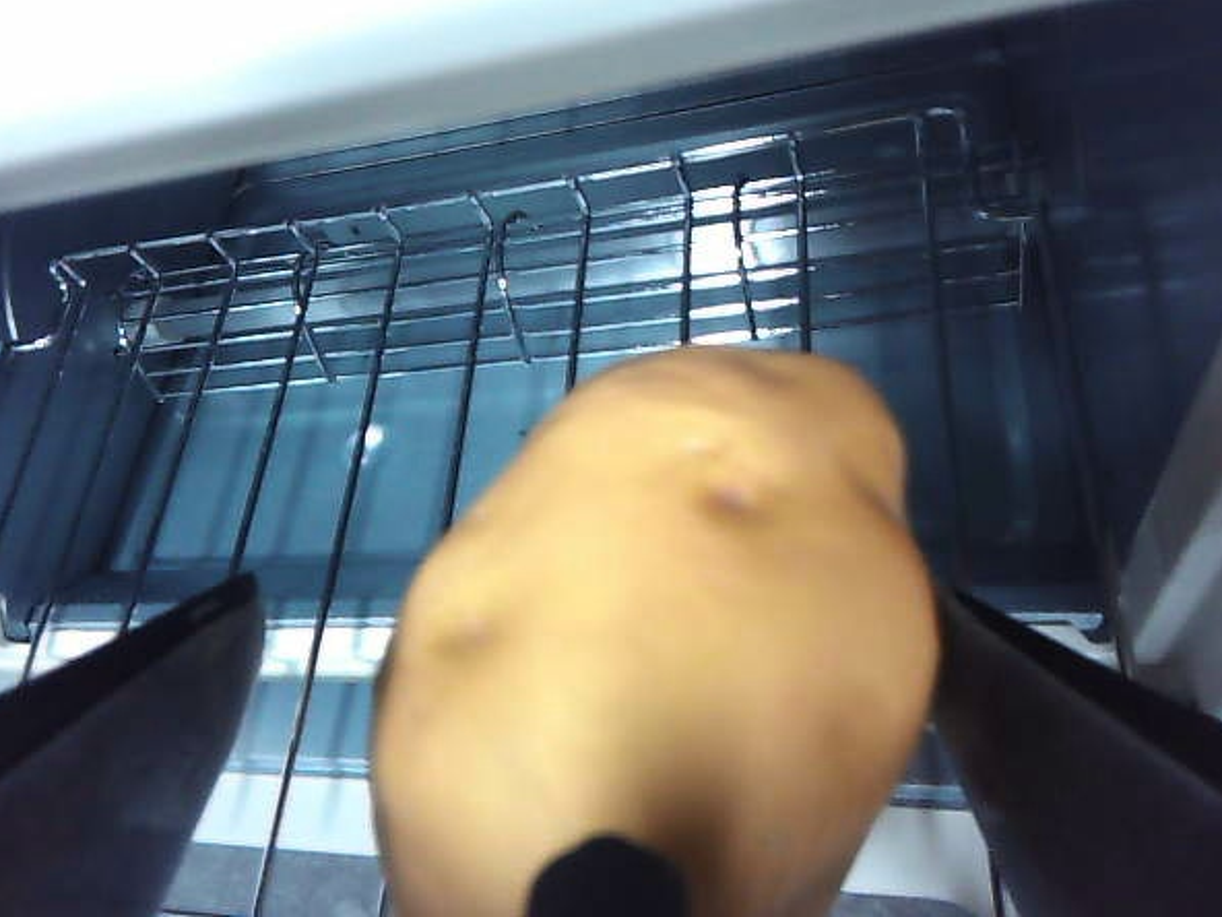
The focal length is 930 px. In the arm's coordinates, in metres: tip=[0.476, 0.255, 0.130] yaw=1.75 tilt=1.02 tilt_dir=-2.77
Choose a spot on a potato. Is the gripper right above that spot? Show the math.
Potato: at (659, 630)
Where the gripper would land: (591, 598)
Gap right in the picture: about 0.018 m
Gap up in the picture: about -0.024 m
Picture right, in the arm's axes = (cos(yaw), sin(yaw)) = (cos(1.75), sin(1.75)) = (-0.178, 0.984)
Picture up, in the arm's axes = (-sin(yaw), cos(yaw)) = (-0.984, -0.178)
Move = gap right * picture right + gap up * picture up = 0.018 * (-0.178, 0.984) + (-0.024) * (-0.984, -0.178) = (0.020, 0.022) m
New position = tip + move = (0.476, 0.255) + (0.020, 0.022) = (0.496, 0.277) m
Distance to move = sqrt(0.020^2 + 0.022^2) = 0.030 m
Lined up (within 0.02 m)? 0.030 >= 0.02, so no
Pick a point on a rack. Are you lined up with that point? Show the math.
Rack: at (434, 339)
Where the gripper would land: (591, 598)
Gap right in the picture: about -0.077 m
Gap up in the picture: about 0.132 m
Picture right, in the arm's axes = (cos(yaw), sin(yaw)) = (cos(1.75), sin(1.75)) = (-0.178, 0.984)
Picture up, in the arm's axes = (-sin(yaw), cos(yaw)) = (-0.984, -0.178)
Move = gap right * picture right + gap up * picture up = -0.077 * (-0.178, 0.984) + 0.132 * (-0.984, -0.178) = (-0.116, -0.099) m
New position = tip + move = (0.476, 0.255) + (-0.116, -0.099) = (0.360, 0.156) m
Distance to move = sqrt((-0.116)^2 + (-0.099)^2) = 0.153 m
Lined up (within 0.02 m)? 0.153 >= 0.02, so no
